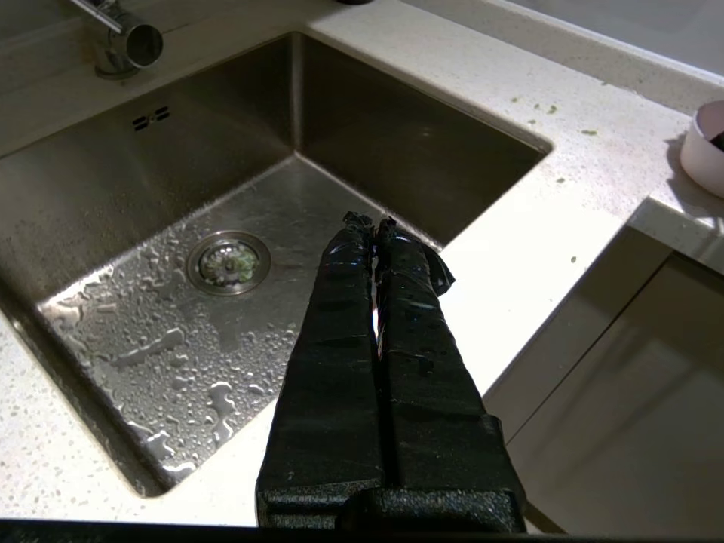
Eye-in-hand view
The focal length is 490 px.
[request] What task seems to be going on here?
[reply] Possibly cleaning up a kitchen
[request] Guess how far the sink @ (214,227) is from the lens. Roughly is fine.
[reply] 701 mm
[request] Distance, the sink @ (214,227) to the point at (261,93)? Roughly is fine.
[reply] 202 mm
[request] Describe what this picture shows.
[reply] A black two-fingered gripper reaches over a speckled white countertop beside a wet stainless steel sink with green scraps in its drain, with more green bits scattered on the counter and part of a pale pink container at the right edge.
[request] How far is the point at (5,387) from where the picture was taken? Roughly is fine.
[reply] 306 mm
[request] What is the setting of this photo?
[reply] A kitchen counter with a sink
